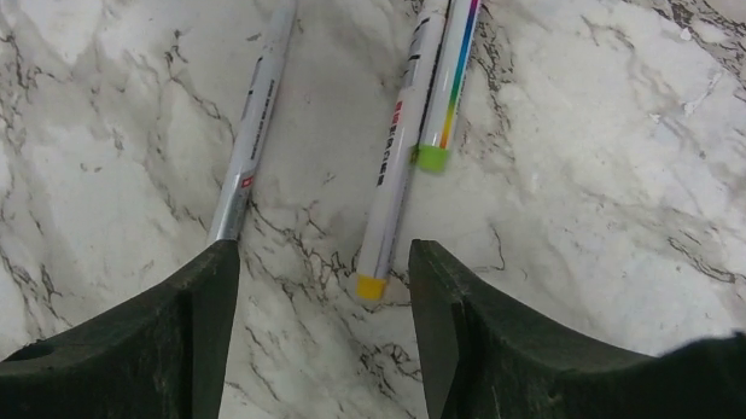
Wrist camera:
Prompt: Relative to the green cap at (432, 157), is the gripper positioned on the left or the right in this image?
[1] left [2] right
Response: [1]

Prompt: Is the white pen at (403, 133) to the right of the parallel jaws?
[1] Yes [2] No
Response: [1]

